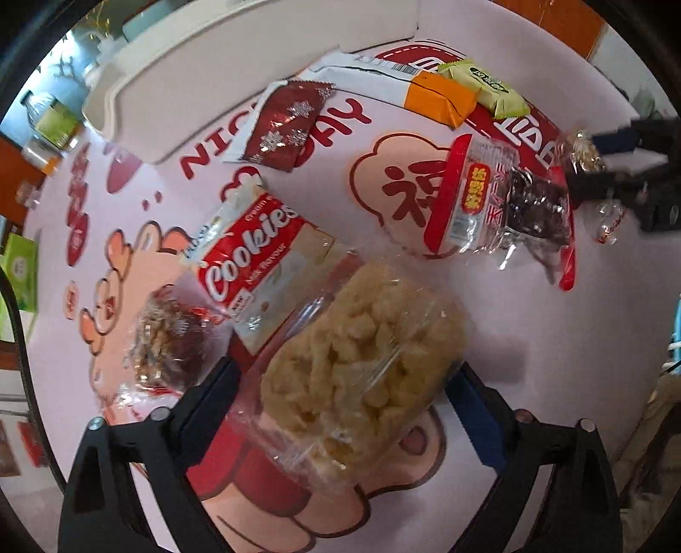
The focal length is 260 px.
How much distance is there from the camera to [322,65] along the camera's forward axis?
0.475 ft

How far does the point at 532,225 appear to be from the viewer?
0.359 ft

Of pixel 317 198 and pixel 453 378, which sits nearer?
pixel 453 378

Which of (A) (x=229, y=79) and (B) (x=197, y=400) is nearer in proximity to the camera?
(B) (x=197, y=400)

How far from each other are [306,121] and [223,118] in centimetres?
7.7

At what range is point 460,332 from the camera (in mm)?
90

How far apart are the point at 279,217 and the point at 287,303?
0.043 meters

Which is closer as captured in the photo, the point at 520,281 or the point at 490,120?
the point at 520,281

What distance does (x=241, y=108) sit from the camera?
16.1 cm

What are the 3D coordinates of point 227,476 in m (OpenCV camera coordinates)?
(-0.063, 0.106, 0.110)

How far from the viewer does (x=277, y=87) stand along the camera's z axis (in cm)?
14.0

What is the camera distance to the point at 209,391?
0.265 feet

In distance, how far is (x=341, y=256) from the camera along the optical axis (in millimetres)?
125

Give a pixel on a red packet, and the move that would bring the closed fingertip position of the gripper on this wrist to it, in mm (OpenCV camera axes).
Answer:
(285, 123), offset (-34, -140, 12)

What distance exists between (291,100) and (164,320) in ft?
0.505

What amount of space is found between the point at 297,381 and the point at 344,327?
2.7 centimetres

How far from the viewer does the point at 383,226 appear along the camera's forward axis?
129 millimetres

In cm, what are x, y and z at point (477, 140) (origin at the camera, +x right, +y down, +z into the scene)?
(9.0, -9.6, 13.3)
